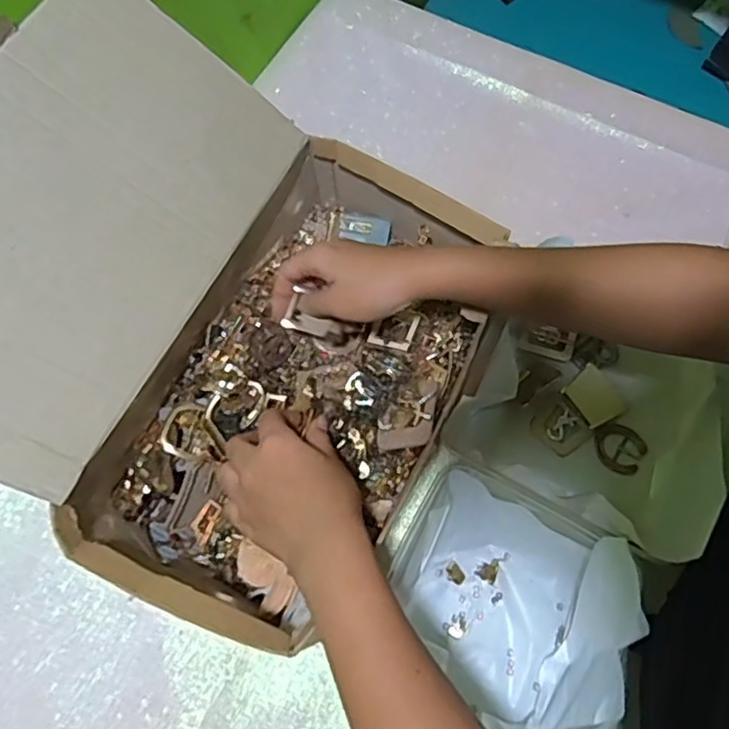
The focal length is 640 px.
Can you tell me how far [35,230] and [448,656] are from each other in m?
0.410

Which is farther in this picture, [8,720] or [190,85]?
[8,720]

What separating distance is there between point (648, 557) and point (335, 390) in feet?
0.850

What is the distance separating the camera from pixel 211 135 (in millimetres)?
484

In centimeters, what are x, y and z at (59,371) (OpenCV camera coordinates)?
(-19.2, -0.1, 45.6)

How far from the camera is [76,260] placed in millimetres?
454

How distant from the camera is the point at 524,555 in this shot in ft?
1.678

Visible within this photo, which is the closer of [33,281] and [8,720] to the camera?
[33,281]

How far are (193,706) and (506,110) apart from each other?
1.911ft

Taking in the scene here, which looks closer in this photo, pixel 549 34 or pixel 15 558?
pixel 15 558

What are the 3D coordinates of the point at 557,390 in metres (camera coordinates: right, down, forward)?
(0.170, 0.021, 0.541)

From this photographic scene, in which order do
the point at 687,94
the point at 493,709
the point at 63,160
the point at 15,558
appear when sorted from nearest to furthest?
1. the point at 63,160
2. the point at 493,709
3. the point at 15,558
4. the point at 687,94

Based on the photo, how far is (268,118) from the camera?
50.1cm

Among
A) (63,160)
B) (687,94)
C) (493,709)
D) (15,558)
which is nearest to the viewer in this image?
(63,160)

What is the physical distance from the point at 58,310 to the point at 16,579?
0.744 feet

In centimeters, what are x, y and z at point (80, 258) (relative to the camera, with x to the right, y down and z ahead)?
(-18.5, -7.5, 45.5)

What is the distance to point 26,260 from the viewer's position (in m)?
0.441

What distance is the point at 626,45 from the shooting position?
83.2cm

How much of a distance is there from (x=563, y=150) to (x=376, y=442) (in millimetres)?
358

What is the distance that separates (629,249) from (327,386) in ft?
0.829

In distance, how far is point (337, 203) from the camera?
1.996 ft

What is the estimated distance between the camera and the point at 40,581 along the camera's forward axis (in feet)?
1.818

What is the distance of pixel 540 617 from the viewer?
503 millimetres
